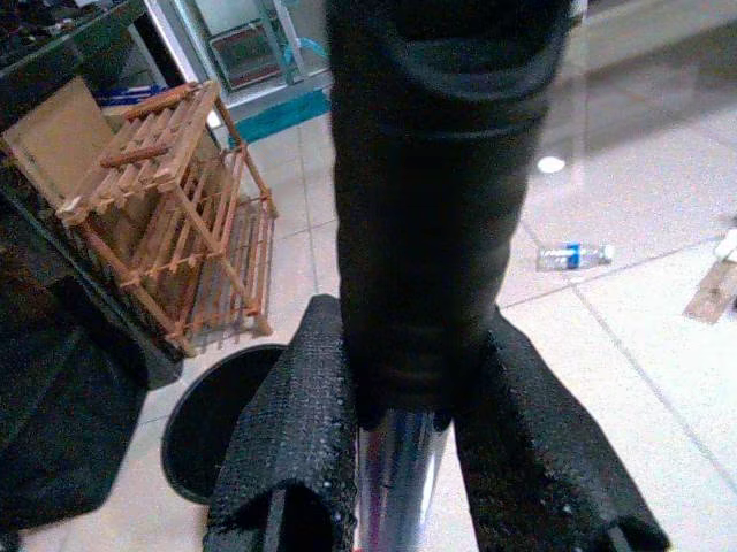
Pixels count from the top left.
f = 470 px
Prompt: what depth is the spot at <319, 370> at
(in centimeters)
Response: Depth: 6.8 centimeters.

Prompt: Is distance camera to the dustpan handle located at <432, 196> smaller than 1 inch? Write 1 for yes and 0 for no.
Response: 0

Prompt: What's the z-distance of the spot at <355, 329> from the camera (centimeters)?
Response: Close to 7.1 centimeters.

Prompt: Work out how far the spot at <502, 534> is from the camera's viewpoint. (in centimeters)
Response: 6.5 centimeters from the camera.

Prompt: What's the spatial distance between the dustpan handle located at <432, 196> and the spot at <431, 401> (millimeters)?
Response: Roughly 37 millimeters in a straight line.

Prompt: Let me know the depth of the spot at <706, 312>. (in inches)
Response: It's 33.9 inches away.

